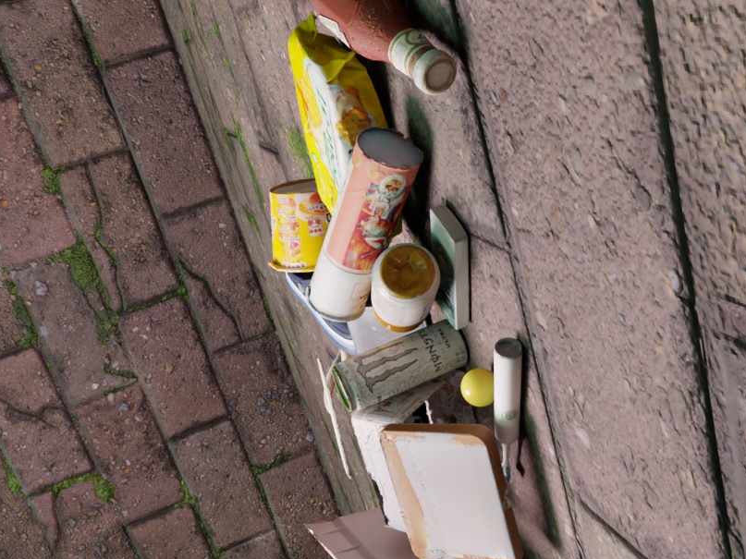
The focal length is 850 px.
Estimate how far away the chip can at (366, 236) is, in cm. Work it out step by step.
Edges: (395, 130), (334, 318)
Actual size across the view ≈ 21.1 cm
Size in the image = √((395 - 334)² + (318 - 130)²) = 198 px
Depth = focal length · actual size / size in the image = 850 · 21.1 / 198 = 90.6 cm
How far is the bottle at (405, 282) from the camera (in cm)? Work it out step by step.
Edges: (404, 243), (404, 333)
Actual size across the view ≈ 9.6 cm
Size in the image = 333 - 243 = 90 px
Depth = focal length · actual size / size in the image = 850 · 9.6 / 90 = 90.7 cm
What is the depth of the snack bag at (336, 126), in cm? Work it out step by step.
Edges: (293, 31), (335, 208)
Actual size across the view ≈ 20.7 cm
Size in the image = √((335 - 293)² + (208 - 31)²) = 182 px
Depth = focal length · actual size / size in the image = 850 · 20.7 / 182 = 96.7 cm
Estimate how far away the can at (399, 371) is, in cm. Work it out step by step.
Edges: (336, 392), (464, 339)
Actual size across the view ≈ 15.5 cm
Size in the image = √((464 - 336)² + (392 - 339)²) = 139 px
Depth = focal length · actual size / size in the image = 850 · 15.5 / 139 = 94.8 cm
